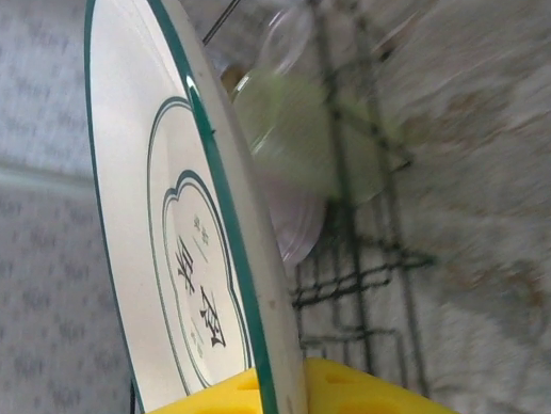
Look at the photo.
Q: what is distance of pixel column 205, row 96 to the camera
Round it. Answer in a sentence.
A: The distance between the camera and pixel column 205, row 96 comes out to 0.06 m.
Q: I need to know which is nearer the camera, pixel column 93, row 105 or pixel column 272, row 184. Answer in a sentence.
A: Between pixel column 93, row 105 and pixel column 272, row 184, the one that comes first in depth is pixel column 93, row 105.
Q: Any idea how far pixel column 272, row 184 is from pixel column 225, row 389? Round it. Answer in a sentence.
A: The straight-line distance between pixel column 272, row 184 and pixel column 225, row 389 is 0.28 m.
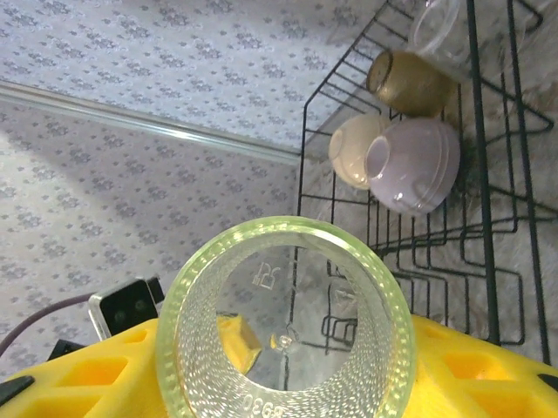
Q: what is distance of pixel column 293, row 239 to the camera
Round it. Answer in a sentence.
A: The distance between the camera and pixel column 293, row 239 comes out to 0.08 m.
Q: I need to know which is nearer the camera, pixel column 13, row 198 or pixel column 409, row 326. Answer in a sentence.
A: Between pixel column 13, row 198 and pixel column 409, row 326, the one that comes first in depth is pixel column 409, row 326.
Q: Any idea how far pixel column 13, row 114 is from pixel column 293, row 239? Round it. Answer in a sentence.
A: The straight-line distance between pixel column 13, row 114 and pixel column 293, row 239 is 1.00 m.
